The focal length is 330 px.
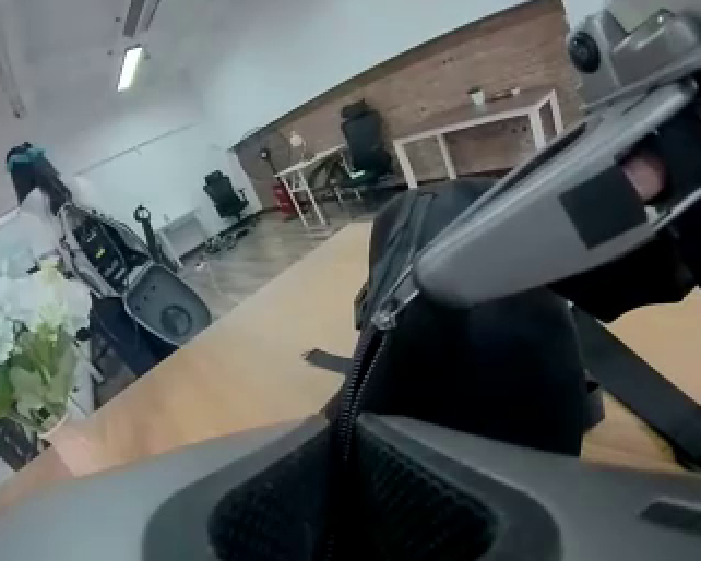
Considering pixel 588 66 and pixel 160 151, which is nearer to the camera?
pixel 588 66

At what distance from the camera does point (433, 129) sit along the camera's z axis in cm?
232.5

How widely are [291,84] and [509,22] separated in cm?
261.7

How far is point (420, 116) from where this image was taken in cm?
305.0

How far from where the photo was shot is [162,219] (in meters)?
4.970

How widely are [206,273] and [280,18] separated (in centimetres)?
325.4

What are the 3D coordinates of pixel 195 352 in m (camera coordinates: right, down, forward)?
(-0.288, 0.138, 0.575)

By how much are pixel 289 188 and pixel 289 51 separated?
1.692 metres

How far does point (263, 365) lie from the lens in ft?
1.518

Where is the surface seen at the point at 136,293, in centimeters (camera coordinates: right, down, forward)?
(-96.8, 7.0, 133.0)

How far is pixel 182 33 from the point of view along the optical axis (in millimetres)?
3538

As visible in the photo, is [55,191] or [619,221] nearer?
[619,221]

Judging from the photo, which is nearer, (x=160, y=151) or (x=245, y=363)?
(x=245, y=363)

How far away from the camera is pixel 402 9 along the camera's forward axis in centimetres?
240.0

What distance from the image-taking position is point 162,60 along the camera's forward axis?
4.007 meters

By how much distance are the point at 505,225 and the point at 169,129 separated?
6.161 metres

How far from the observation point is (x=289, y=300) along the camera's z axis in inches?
24.28

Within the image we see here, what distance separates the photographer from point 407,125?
3196 mm

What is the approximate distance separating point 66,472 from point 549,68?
10.774ft

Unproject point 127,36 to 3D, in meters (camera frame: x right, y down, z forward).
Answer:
(-2.298, -2.516, 2.462)

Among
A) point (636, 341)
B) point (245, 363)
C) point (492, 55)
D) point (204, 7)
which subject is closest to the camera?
point (636, 341)

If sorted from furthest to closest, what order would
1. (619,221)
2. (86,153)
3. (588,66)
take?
(86,153), (588,66), (619,221)

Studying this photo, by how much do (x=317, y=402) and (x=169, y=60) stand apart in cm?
587.4
